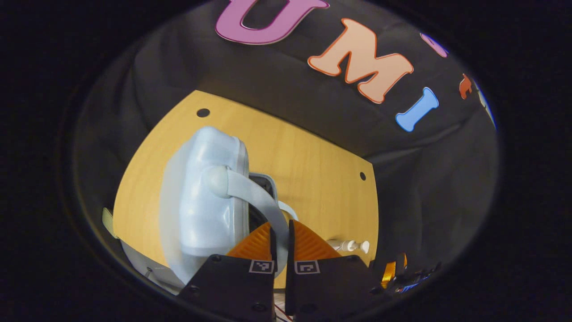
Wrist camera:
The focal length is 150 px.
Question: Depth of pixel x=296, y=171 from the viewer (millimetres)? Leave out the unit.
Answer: 534

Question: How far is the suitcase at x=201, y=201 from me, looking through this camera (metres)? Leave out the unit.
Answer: 0.098

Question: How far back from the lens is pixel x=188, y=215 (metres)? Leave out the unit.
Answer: 0.090

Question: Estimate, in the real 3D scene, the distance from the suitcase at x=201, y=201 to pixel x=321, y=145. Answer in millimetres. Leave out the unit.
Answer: 630

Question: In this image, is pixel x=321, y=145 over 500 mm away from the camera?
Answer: Yep.

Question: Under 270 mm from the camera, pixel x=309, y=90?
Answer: Nope.

